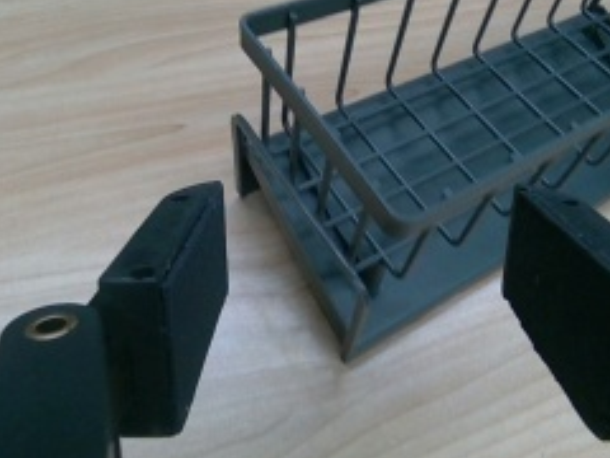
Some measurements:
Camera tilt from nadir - 31°
